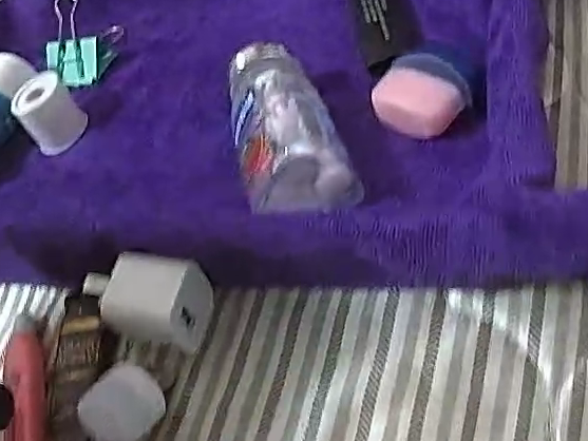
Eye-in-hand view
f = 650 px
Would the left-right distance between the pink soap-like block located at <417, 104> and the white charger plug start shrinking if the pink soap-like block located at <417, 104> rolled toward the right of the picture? No
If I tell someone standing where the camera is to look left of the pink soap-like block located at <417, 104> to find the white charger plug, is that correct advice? Yes
